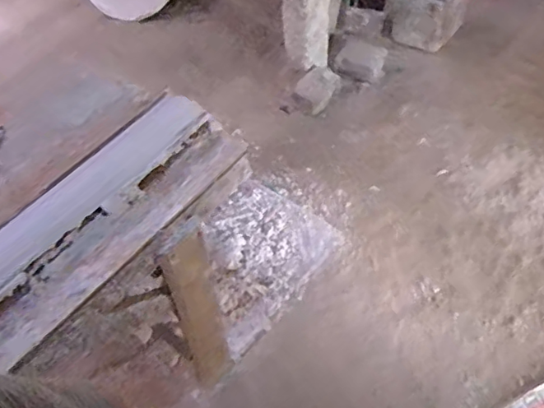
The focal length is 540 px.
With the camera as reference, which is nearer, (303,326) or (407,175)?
(303,326)

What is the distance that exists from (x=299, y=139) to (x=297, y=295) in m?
0.782

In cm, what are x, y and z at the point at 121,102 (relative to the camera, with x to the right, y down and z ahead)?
(-36.5, -24.6, 129.7)

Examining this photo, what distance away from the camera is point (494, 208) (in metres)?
2.111

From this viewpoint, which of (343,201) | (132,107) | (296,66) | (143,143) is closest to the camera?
(143,143)

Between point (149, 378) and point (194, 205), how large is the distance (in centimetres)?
94.2

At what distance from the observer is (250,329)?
1799 millimetres

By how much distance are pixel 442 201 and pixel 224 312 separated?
103.4cm

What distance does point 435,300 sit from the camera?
182.8cm

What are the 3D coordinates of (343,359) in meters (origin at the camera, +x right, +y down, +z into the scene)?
(0.225, 0.490, 1.721)

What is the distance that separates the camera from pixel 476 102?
255.8 centimetres

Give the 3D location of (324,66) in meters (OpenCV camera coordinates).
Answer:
(0.251, -0.659, 2.600)

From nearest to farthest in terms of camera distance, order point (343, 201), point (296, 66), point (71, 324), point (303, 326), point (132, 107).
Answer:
point (71, 324) → point (132, 107) → point (303, 326) → point (343, 201) → point (296, 66)

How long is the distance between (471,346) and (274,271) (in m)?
0.685

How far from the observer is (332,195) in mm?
2172

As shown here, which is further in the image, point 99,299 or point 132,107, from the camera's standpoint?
point 132,107

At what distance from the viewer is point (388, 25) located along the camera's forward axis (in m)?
2.647

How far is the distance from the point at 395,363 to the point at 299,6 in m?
1.511

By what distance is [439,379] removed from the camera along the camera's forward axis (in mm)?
1683

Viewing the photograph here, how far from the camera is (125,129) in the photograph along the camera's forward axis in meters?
1.149

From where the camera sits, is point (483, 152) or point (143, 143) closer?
point (143, 143)

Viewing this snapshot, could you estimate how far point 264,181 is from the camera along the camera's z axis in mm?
2209

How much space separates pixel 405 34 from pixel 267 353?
169.8 centimetres
